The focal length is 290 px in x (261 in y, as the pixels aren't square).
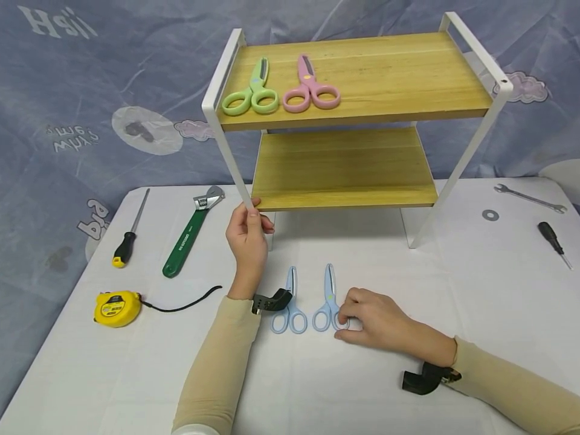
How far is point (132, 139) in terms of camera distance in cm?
61.3

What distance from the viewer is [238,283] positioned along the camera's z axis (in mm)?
449

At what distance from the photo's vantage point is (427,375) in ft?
1.250

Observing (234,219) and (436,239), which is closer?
(234,219)

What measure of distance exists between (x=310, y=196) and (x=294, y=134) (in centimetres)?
17.0

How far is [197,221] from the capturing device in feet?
2.169

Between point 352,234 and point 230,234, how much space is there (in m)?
0.255

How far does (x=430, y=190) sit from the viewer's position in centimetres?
42.4

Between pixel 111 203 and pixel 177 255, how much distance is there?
27.4 centimetres

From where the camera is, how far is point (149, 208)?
0.702 meters

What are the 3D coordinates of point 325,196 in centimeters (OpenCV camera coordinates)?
(5.5, -3.7, 44.4)

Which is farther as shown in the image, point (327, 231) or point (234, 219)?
point (327, 231)

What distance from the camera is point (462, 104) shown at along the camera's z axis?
27.5cm

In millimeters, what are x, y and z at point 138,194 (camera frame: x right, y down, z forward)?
(-376, -63, 740)

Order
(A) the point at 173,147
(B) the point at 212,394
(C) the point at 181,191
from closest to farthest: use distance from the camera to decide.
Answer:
(B) the point at 212,394, (A) the point at 173,147, (C) the point at 181,191

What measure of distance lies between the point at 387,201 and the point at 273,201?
0.178 m

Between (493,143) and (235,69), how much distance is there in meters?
0.570

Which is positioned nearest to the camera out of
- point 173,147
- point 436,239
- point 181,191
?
point 436,239

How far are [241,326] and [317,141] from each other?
0.360 meters

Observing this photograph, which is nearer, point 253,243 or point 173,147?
point 253,243

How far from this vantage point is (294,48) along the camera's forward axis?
39.6 cm

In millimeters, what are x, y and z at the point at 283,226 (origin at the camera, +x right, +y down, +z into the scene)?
(-14, 23, 620)

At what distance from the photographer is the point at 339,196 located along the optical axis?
1.443 ft
